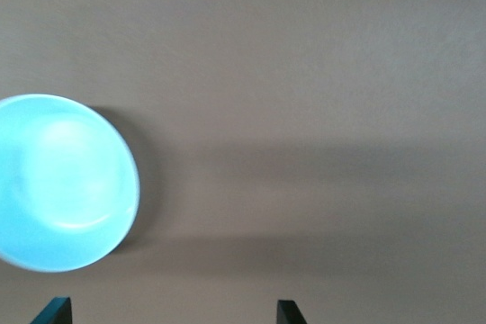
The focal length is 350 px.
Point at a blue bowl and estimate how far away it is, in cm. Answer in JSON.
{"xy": [45, 183], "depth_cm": 26.4}
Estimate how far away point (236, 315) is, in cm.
30.0
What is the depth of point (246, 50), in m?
0.25
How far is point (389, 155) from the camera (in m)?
0.27
